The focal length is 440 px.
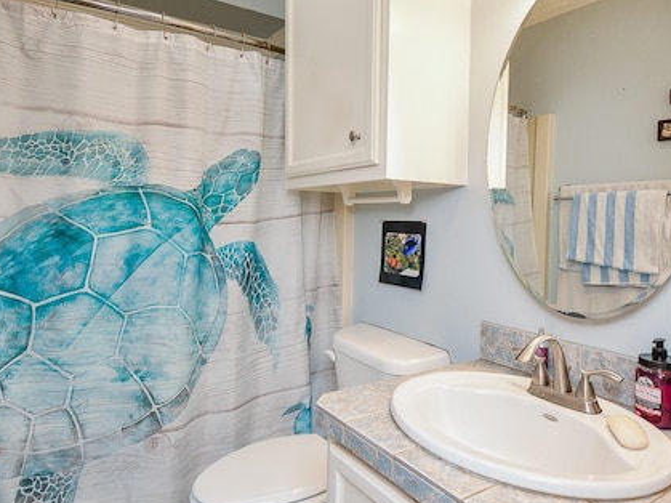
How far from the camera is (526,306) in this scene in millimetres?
1126

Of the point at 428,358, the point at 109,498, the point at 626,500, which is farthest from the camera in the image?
the point at 109,498

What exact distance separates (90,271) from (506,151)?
4.39 ft

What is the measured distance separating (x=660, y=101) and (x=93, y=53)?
63.6 inches

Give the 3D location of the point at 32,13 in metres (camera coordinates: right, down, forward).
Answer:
(-0.89, -0.71, 1.47)

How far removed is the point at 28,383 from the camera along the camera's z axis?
1.48m

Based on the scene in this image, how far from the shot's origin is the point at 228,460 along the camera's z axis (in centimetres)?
143

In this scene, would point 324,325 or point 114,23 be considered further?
point 324,325

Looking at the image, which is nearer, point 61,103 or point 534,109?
point 534,109

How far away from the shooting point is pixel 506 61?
3.85 feet

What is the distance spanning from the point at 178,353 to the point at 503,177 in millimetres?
1226

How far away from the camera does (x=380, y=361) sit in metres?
1.35

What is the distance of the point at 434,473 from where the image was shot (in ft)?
2.22

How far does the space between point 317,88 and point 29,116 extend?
872 millimetres

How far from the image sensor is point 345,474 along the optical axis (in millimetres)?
881

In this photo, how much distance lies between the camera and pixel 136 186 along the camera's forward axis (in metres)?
1.58

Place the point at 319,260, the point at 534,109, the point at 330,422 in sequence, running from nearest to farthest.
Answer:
the point at 330,422 → the point at 534,109 → the point at 319,260

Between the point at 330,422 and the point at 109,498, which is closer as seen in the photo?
the point at 330,422

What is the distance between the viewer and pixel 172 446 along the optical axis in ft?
5.32

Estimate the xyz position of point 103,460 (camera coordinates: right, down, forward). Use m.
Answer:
(-0.73, 0.68, 1.56)

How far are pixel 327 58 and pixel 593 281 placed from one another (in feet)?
3.32

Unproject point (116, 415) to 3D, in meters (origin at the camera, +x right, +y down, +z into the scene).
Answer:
(-0.70, 0.54, 1.56)

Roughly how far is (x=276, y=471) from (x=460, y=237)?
88cm
